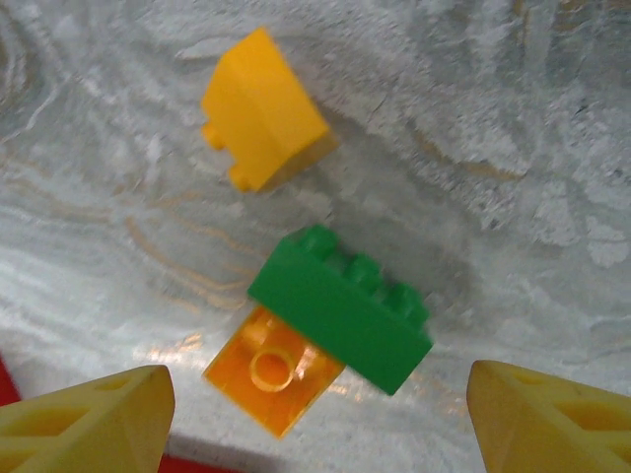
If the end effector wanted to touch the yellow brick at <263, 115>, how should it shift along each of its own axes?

1.4cm left / 5.8cm up / 3.2cm forward

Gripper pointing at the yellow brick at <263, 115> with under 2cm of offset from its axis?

no

